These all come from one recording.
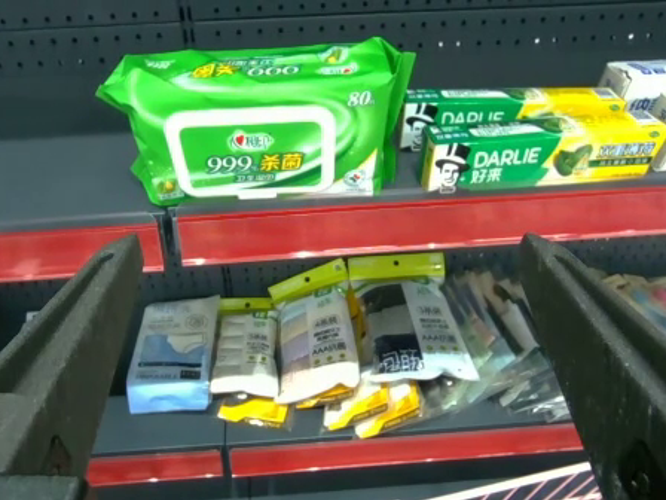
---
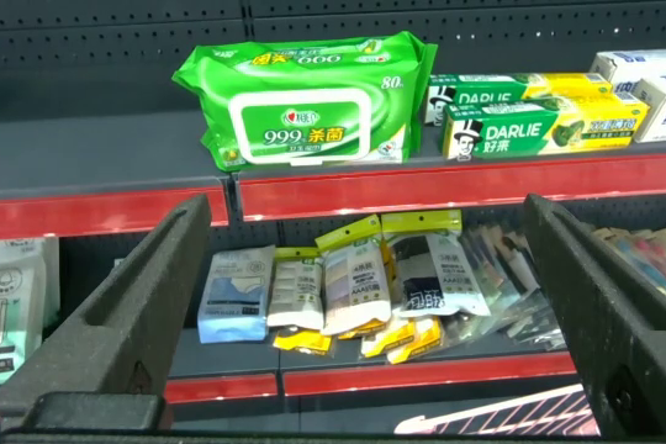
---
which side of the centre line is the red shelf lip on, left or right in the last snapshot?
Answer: Right.
